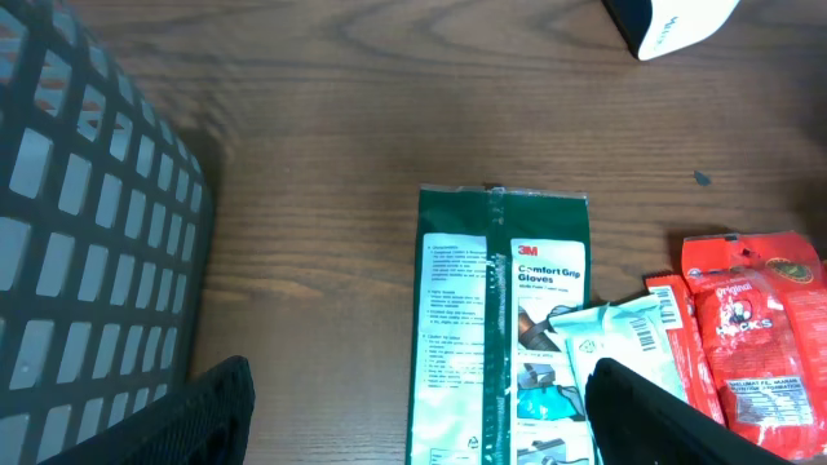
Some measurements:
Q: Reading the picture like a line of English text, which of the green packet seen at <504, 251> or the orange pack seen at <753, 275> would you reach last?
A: The orange pack.
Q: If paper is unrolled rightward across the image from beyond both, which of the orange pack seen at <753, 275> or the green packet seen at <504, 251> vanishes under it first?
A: The green packet.
